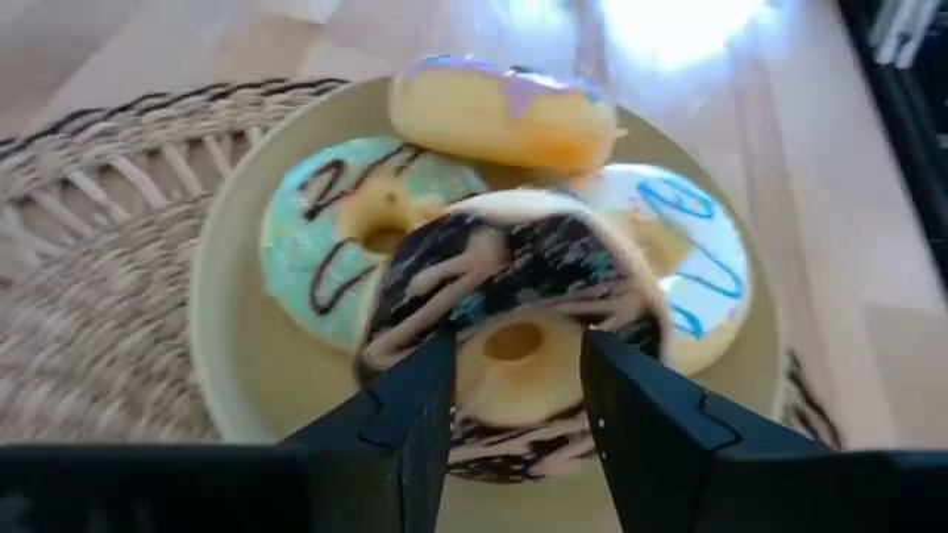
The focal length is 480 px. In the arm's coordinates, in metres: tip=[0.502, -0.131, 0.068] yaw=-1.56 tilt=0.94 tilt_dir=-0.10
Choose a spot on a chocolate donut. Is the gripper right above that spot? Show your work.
Chocolate donut: pixel (513, 304)
Spot straight below the gripper: (508, 383)
Offset right in the picture ≈ -0.003 m
Offset up in the picture ≈ 0.009 m
Picture right, in the arm's axes = (cos(yaw), sin(yaw)) = (cos(-1.56), sin(-1.56)) = (0.011, -1.000)
Picture up, in the arm's axes = (-sin(yaw), cos(yaw)) = (1.000, 0.011)
Move = offset right · picture right + offset up · picture up = -0.003 · (0.011, -1.000) + 0.009 · (1.000, 0.011) = (0.009, 0.003) m
Goal = tip + move = (0.502, -0.131) + (0.009, 0.003) = (0.511, -0.128) m
Distance to move = √(0.009² + 0.003²) = 0.009 m
Lined up (within 0.02 m)? 0.009 < 0.02, so yes
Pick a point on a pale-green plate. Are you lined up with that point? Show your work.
Pale-green plate: pixel (237, 370)
Spot straight below the gripper: (508, 383)
Offset right in the picture ≈ -0.077 m
Offset up in the picture ≈ 0.010 m
Picture right, in the arm's axes = (cos(yaw), sin(yaw)) = (cos(-1.56), sin(-1.56)) = (0.011, -1.000)
Picture up, in the arm's axes = (-sin(yaw), cos(yaw)) = (1.000, 0.011)
Move = offset right · picture right + offset up · picture up = -0.077 · (0.011, -1.000) + 0.010 · (1.000, 0.011) = (0.009, 0.077) m
Goal = tip + move = (0.502, -0.131) + (0.009, 0.077) = (0.511, -0.054) m
Distance to move = √(0.009² + 0.077²) = 0.078 m
Lined up (within 0.02 m)? 0.078 ≥ 0.02, so no
